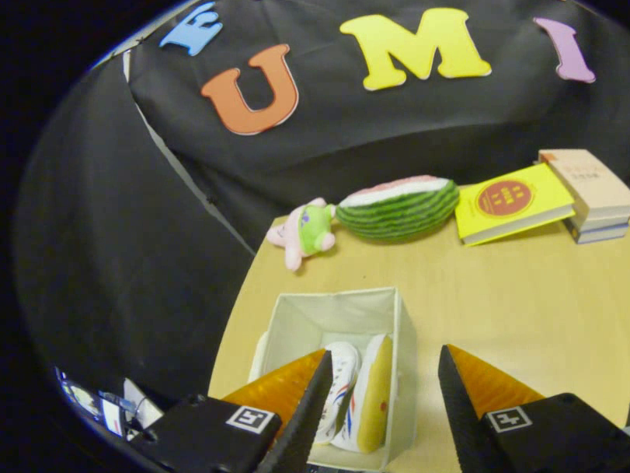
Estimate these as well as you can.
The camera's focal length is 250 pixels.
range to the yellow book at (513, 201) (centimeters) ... 28.3
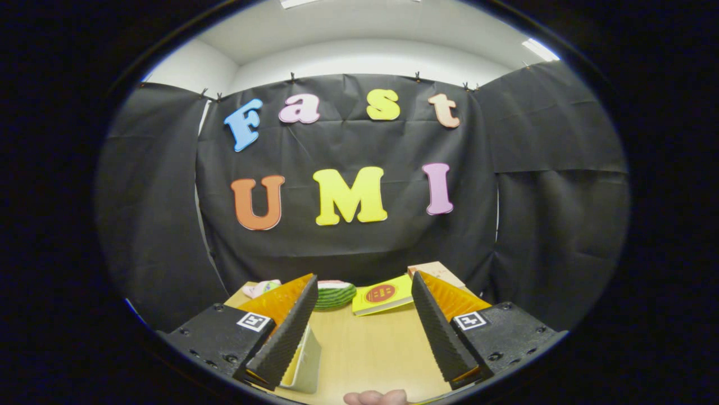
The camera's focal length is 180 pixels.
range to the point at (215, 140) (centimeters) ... 70.4
